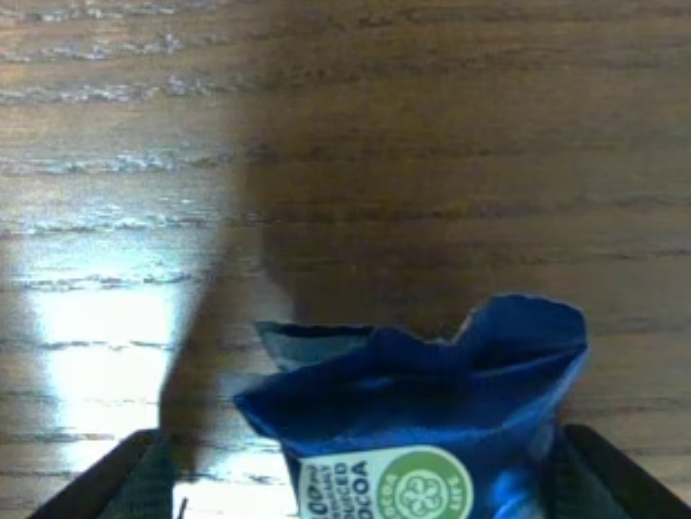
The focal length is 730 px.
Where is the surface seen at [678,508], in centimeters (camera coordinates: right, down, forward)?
(3.2, 2.4, 7.0)

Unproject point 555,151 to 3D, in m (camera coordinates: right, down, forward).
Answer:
(0.025, -0.013, 0.086)

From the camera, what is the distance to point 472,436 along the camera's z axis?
2.95 inches

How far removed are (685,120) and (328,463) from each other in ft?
0.186

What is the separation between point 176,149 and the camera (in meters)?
0.089

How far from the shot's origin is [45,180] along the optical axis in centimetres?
9.1

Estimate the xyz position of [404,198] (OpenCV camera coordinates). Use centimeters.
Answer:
(0.7, -0.8, 8.9)

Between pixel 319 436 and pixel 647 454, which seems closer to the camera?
pixel 319 436

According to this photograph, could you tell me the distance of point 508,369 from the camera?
7.9 centimetres

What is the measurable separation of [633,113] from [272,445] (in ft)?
0.207

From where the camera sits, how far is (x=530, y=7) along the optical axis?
81 mm

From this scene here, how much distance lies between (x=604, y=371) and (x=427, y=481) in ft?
0.106

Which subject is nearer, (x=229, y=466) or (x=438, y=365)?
(x=438, y=365)

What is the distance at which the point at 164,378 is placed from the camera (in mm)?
98

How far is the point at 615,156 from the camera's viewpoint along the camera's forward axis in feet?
0.283

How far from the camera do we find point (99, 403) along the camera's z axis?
0.328 ft

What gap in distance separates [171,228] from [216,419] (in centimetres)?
2.7

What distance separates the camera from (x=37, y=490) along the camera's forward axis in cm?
10.5

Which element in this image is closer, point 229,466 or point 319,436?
point 319,436
